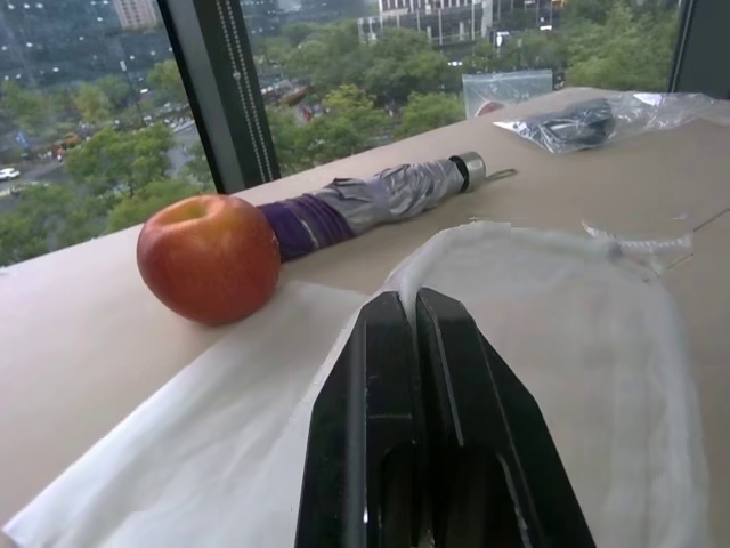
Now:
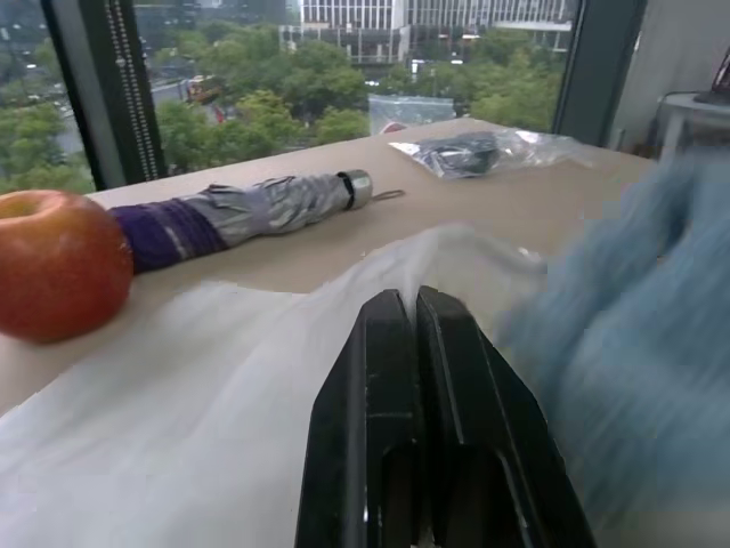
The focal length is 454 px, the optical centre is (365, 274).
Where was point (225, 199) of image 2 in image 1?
[349, 191]
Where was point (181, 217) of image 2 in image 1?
[314, 210]
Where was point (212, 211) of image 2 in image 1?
[340, 203]
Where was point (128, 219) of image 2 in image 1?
[271, 215]
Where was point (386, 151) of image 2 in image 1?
[492, 131]
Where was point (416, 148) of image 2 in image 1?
[524, 125]
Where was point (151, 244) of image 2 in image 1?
[290, 237]
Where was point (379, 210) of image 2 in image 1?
[493, 191]
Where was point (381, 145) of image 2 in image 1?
[486, 126]
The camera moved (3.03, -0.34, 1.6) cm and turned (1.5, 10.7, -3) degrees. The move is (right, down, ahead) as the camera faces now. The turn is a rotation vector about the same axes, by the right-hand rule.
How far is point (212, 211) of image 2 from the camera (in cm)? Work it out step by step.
In image 1: (340, 203)
Lens distortion: small
Corrected for the turn = (340, 203) rotated by (-1.5, -10.7, 3) degrees = (257, 210)
Disparity in x = 257 - 212 = 45 px
Pixels from centre = 257 - 365 = -108 px
Depth = (focal length · move right - pixels from centre · move ahead) / disparity = (454 · 3.03 - (-108) · 1.6) / 45 = (1375.62 - (-172.8)) / 45 = 1548.42 / 45 = 34.4 cm
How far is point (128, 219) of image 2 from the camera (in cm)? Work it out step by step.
In image 1: (271, 215)
Lens distortion: small
Corrected for the turn = (271, 215) rotated by (-1.5, -10.7, 3) degrees = (182, 217)
Disparity in x = 182 - 128 = 54 px
Pixels from centre = 182 - 365 = -183 px
Depth = (focal length · move right - pixels from centre · move ahead) / disparity = (454 · 3.03 - (-183) · 1.6) / 54 = (1375.62 - (-292.8)) / 54 = 1668.42 / 54 = 30.9 cm
